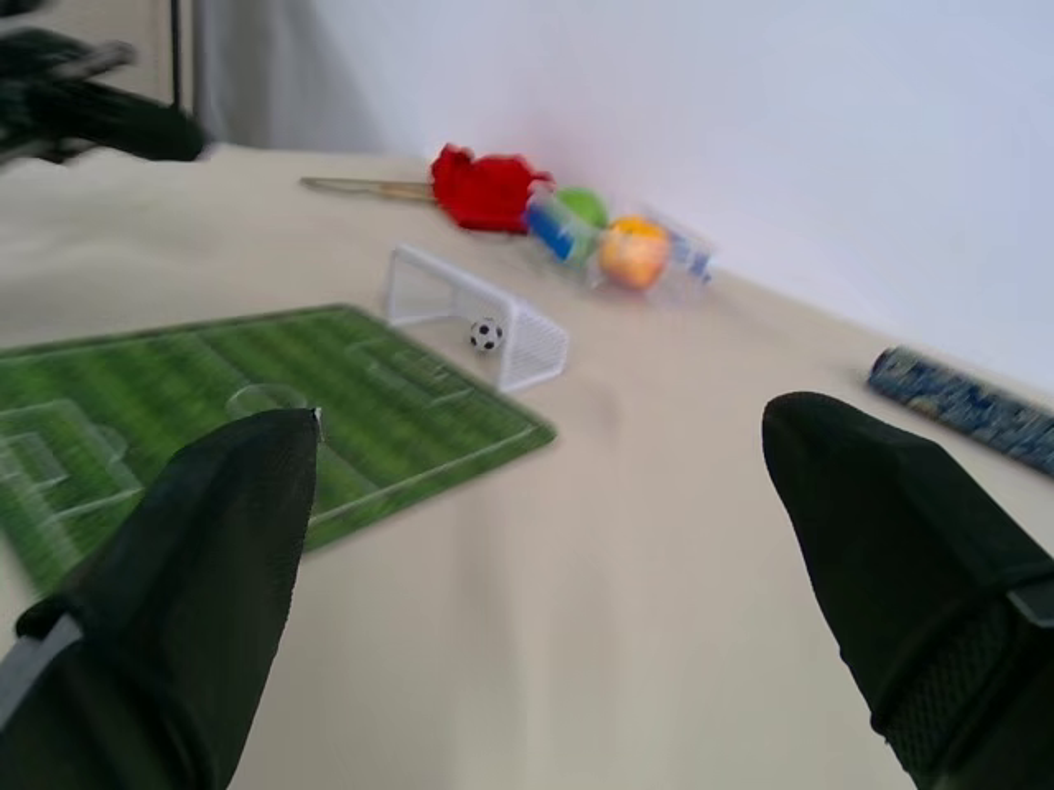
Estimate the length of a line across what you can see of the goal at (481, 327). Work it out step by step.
Real span ≈ 13.5 cm
Opposite edges: (388, 271), (559, 374)
Apparent span = √((559 - 388)² + (374 - 271)²) = 200 px
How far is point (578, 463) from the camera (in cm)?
34.9
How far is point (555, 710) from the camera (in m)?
0.209
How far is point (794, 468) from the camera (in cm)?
9.2
